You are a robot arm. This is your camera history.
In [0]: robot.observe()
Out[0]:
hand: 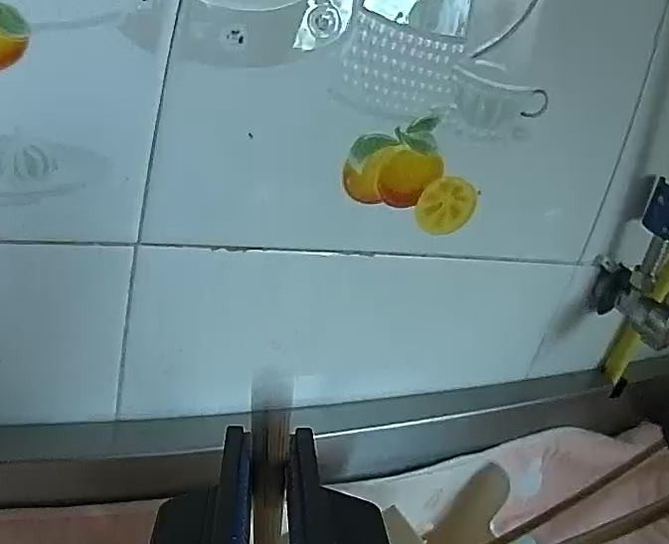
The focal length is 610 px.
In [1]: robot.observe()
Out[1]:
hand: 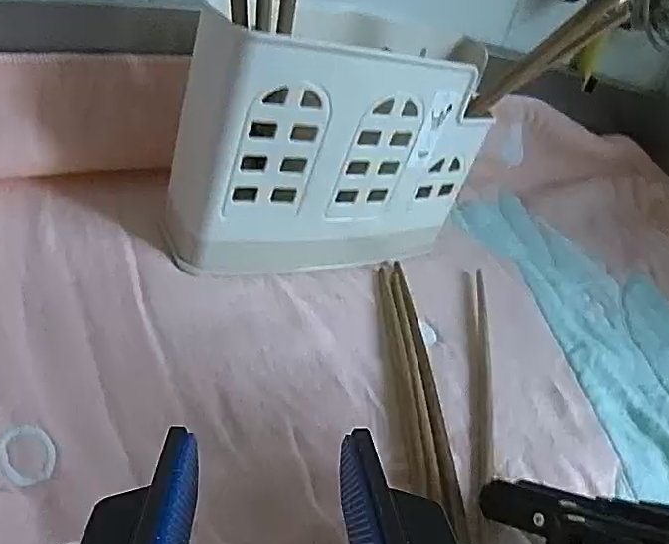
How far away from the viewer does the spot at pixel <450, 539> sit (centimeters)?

8.8 cm

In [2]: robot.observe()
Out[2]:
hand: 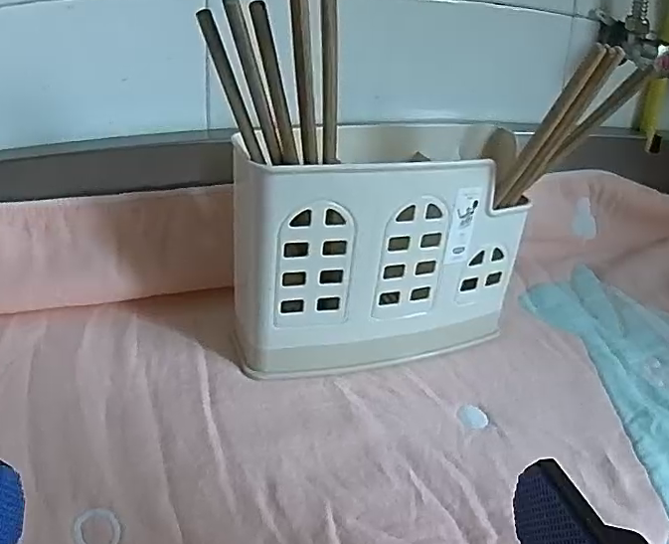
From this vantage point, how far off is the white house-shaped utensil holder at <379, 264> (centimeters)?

36.3 cm

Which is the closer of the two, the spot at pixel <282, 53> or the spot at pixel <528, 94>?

the spot at pixel <282, 53>

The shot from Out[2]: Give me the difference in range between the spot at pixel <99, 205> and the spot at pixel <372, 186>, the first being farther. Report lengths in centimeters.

7.4 cm

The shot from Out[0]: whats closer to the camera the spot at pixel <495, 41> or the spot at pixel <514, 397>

the spot at pixel <495, 41>

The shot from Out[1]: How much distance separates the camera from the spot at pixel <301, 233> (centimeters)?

35.1 cm

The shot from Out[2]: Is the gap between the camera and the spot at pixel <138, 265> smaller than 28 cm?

nope

